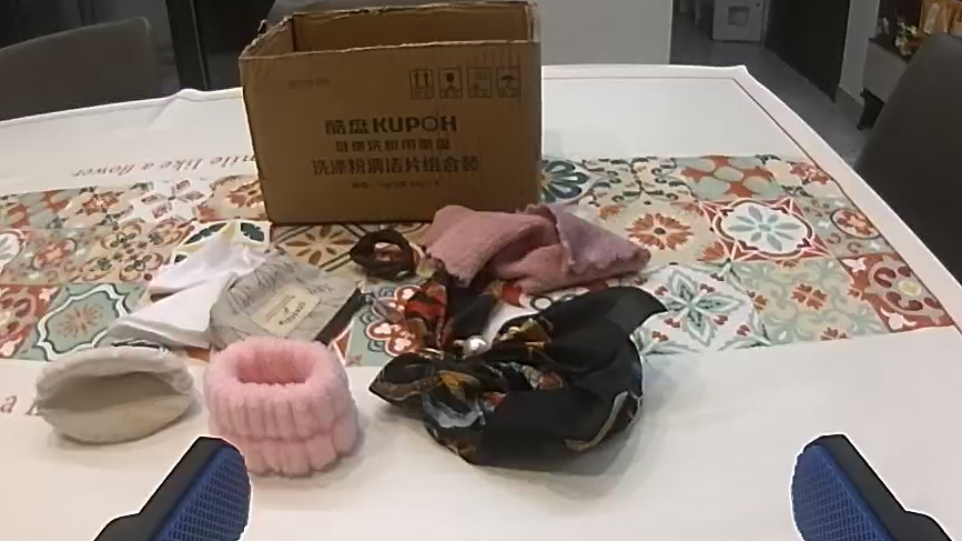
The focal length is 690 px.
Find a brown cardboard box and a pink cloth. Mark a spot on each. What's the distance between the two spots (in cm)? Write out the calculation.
Brown cardboard box: pixel (401, 113), depth ≈ 50.8 cm
Pink cloth: pixel (543, 248), depth ≈ 48.8 cm
Gap in the image plane ≈ 14.7 cm
Depth gap = 50.8 - 48.8 = 2.0 cm
Straight-line distance = √(gap in the image plane² + depth gap²) = √(14.7² + 2.0²) = 14.8 cm
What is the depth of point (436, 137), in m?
0.52
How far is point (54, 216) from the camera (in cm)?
60.1
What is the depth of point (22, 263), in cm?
52.3
